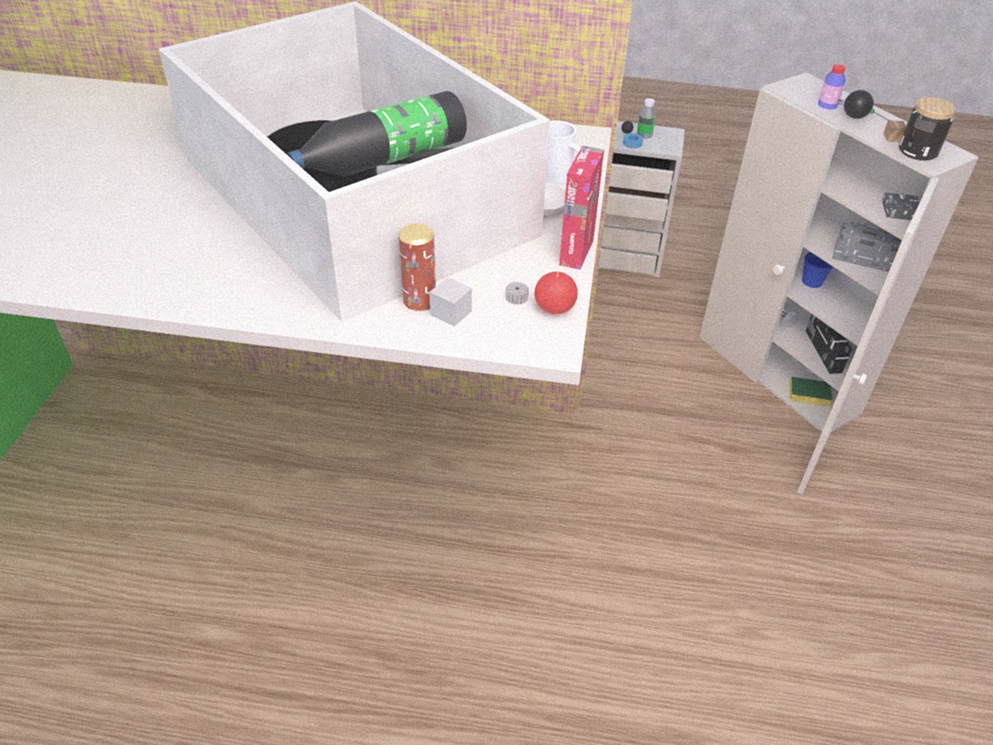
Work out how far the can near x=417, y=265 is from the camera's viewpoint. 1.28 m.
Which is closest to the camera between pixel x=847, y=304 and the bottle near x=384, y=135? The bottle near x=384, y=135.
The gear near x=516, y=293 or pixel x=78, y=514: which one is nearer the camera? The gear near x=516, y=293.
what is distance of pixel x=177, y=447 to the camera 2.38 m.
Which one's nearer, pixel x=347, y=86 or pixel x=310, y=289? Pixel x=310, y=289.
Which of the box near x=581, y=206 and pixel x=591, y=473 is at the greater distance from the camera? Pixel x=591, y=473.
